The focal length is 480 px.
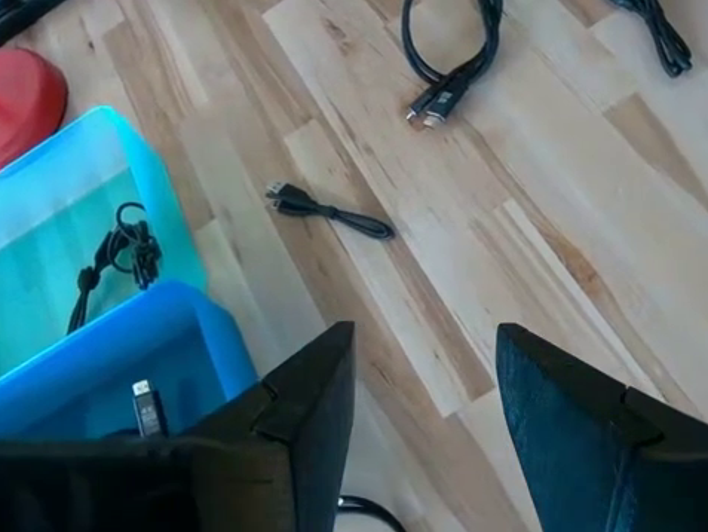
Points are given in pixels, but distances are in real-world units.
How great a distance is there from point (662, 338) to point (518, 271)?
10.6cm

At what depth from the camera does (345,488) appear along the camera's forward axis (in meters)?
0.347

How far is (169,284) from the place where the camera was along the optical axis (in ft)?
1.189

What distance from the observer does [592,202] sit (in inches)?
13.69

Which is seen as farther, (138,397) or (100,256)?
(100,256)

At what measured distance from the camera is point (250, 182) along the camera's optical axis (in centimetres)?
44.9

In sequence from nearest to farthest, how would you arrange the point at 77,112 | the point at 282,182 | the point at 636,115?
the point at 636,115 < the point at 282,182 < the point at 77,112

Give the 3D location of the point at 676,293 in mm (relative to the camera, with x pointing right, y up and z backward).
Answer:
(221, -19, -313)

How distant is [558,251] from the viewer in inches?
13.61

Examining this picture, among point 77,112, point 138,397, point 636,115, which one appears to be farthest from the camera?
point 77,112

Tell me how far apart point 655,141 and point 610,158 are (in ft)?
0.111

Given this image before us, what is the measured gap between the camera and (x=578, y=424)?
0.224ft

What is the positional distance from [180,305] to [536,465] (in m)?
0.349

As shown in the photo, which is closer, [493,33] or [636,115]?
[636,115]

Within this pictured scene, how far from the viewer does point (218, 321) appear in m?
0.375

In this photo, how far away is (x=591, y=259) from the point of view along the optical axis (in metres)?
0.337

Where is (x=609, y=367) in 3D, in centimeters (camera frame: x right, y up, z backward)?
(17.4, -6.9, -31.5)

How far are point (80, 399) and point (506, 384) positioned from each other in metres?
0.441

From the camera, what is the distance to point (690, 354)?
0.987ft

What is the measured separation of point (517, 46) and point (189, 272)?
1.105 feet

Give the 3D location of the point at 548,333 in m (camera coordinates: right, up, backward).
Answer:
(0.139, -0.048, -0.333)

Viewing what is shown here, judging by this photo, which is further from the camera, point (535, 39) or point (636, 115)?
point (535, 39)

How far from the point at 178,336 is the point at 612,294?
13.63 inches
